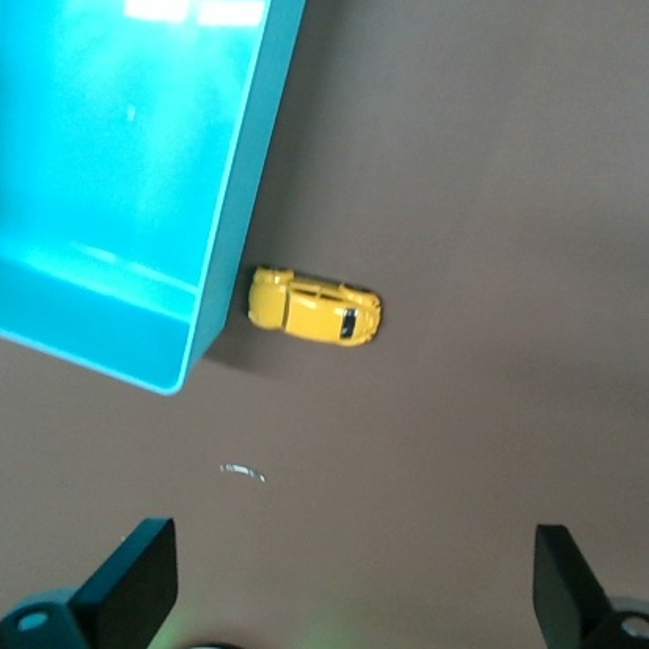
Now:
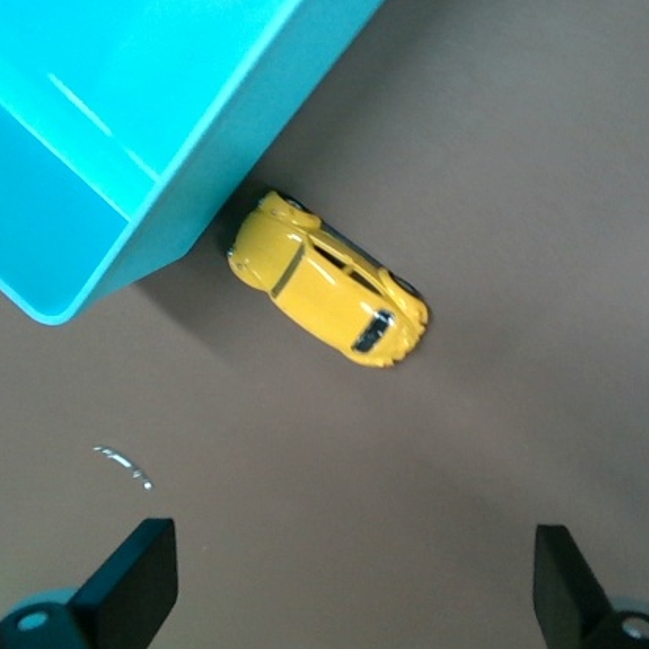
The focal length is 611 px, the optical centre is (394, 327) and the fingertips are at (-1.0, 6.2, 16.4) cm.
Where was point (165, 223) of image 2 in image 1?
[209, 314]
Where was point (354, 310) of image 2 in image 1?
[332, 316]
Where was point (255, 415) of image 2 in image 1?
[305, 406]
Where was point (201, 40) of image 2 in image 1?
[184, 192]
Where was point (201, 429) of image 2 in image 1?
[279, 429]
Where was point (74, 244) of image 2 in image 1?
[164, 346]
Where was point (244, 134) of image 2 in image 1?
[231, 238]
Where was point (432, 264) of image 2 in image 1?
[370, 268]
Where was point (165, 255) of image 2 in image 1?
[214, 331]
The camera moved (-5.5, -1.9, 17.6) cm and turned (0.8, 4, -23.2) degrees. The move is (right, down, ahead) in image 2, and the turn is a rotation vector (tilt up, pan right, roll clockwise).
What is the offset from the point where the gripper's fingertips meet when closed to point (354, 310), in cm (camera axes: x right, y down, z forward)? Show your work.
Match in image 1: (332, 316)
Lens distortion: small
Without the rotation = (332, 316) rotated by (-0.8, -4, 23.2) degrees = (297, 292)
Parallax in x = 297 - 354 = -57 px
Pixels from centre = 297 - 394 = -97 px
Depth = (focal length * move right - pixels from centre * move ahead) / parallax = (611 * (-5.5) - (-97) * 17.6) / (-57) = (-3360.5 - (-1707.2)) / (-57) = -1653.3 / (-57) = 29.0 cm
Right of the camera = (x - centre x) * depth / focal length = (354 - 394) * 29.0 / 611 = -1.9 cm
Down from the camera = (y - centre y) * depth / focal length = (310 - 327) * 29.0 / 611 = -0.8 cm
Offset = (right, down, depth) - fingertips = (-1.9, -0.8, 29.0) - (-1.0, 6.2, 16.4) = (-0.9, -7.0, 12.6) cm
Would the fingertips close on that exact spot? no
